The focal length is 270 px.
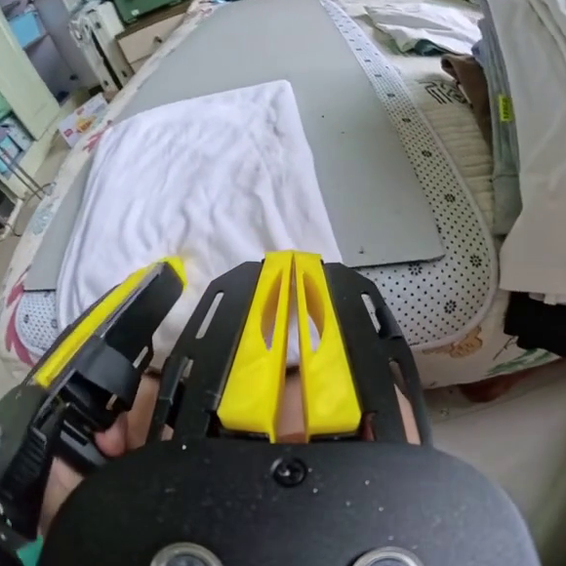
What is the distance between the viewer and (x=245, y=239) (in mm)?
215

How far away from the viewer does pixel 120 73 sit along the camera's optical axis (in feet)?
4.74

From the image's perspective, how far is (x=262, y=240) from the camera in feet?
0.70

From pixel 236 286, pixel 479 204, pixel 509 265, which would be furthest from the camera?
pixel 479 204

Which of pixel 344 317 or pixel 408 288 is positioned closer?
pixel 344 317

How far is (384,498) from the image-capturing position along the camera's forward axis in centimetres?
4.2

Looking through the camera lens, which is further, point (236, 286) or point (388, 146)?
point (388, 146)

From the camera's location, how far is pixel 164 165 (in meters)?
0.27

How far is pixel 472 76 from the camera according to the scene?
0.27 m

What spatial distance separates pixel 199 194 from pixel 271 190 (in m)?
0.07

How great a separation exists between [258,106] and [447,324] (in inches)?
12.71

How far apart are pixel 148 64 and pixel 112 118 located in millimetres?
380

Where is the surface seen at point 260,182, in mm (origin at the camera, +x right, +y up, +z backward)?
(-21, 90, -238)

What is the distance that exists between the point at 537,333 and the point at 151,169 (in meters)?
0.44

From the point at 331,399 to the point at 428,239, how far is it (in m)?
0.19

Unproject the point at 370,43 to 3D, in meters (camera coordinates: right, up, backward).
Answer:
(0.178, 0.491, -0.415)

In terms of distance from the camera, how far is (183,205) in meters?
0.24

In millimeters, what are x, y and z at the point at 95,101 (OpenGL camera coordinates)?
(-1370, 1257, -1429)

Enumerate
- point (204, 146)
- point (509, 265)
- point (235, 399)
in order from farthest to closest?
point (204, 146), point (509, 265), point (235, 399)

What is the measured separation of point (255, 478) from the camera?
4.7 cm

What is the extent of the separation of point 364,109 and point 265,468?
37.7 centimetres

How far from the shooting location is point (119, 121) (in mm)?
434

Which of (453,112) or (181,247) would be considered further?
(453,112)
